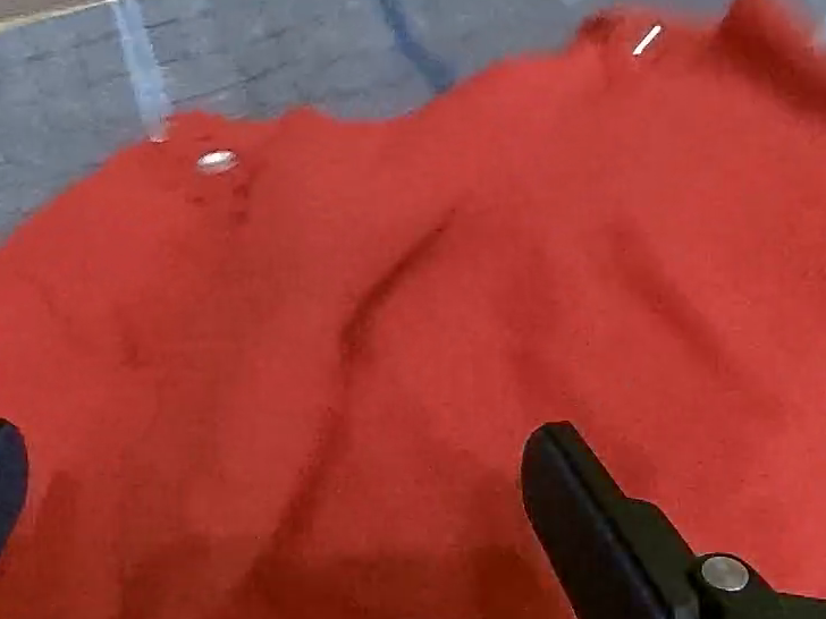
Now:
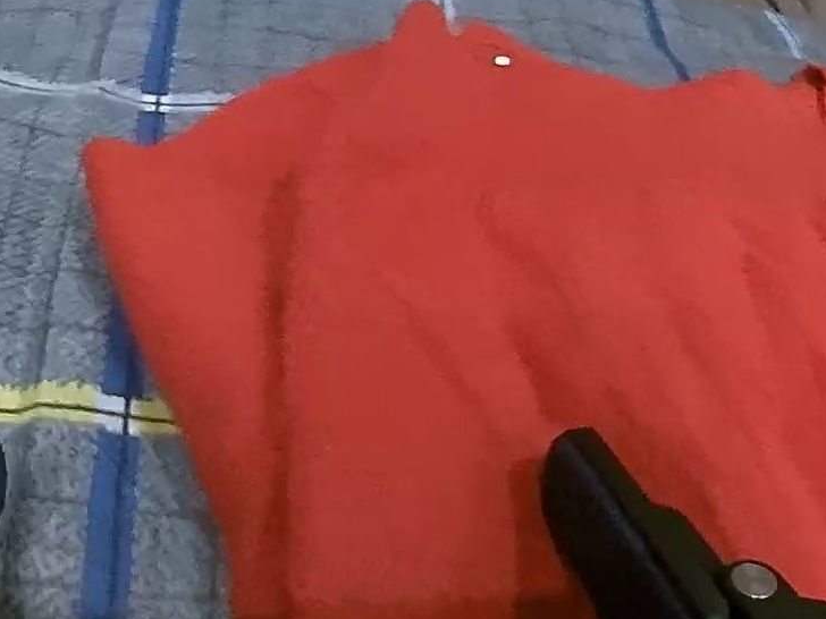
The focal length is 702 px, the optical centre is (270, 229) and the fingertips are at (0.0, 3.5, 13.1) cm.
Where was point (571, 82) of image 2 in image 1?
[303, 149]
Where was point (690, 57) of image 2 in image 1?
[448, 50]
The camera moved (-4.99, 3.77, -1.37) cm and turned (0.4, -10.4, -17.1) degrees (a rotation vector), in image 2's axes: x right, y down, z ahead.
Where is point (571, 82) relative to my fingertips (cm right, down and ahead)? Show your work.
Match in image 1: (303, 149)
Lens distortion: too large to triangulate
Depth by eye ≈ 22.4 cm
Right of the camera ≈ 10.5 cm
Down from the camera ≈ -5.1 cm
From the fingertips = (right, down, depth) - fingertips = (10.5, -5.1, 22.4) - (0.0, 3.5, 13.1) = (10.5, -8.6, 9.3) cm
Is that point where the fingertips would close? no
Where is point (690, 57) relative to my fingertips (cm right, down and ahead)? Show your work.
Match in image 1: (448, 50)
Lens distortion: too large to triangulate
Depth by eye ≈ 25.8 cm
Right of the camera ≈ 18.2 cm
Down from the camera ≈ -7.5 cm
From the fingertips = (right, down, depth) - fingertips = (18.2, -7.5, 25.8) - (0.0, 3.5, 13.1) = (18.2, -11.0, 12.7) cm
Is that point where the fingertips would close? no
